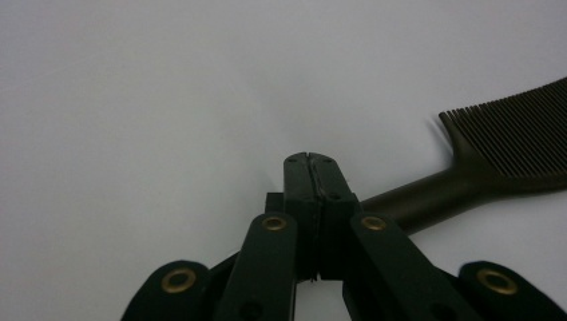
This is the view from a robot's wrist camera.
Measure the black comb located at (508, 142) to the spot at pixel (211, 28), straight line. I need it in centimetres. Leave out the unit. 15.4
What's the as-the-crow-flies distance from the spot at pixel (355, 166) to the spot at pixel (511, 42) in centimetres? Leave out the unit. 12.7
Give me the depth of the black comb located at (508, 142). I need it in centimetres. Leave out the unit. 12.3
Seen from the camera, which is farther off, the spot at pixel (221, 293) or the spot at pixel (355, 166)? spot at pixel (355, 166)
